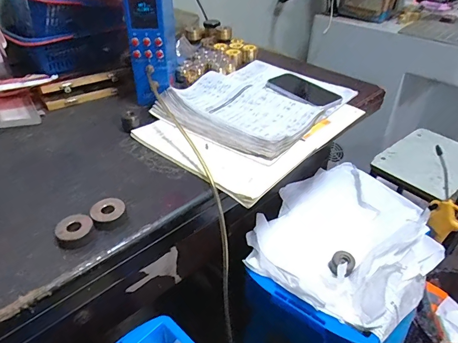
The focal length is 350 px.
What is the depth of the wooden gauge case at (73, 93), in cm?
67.7
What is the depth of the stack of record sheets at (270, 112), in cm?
66.7
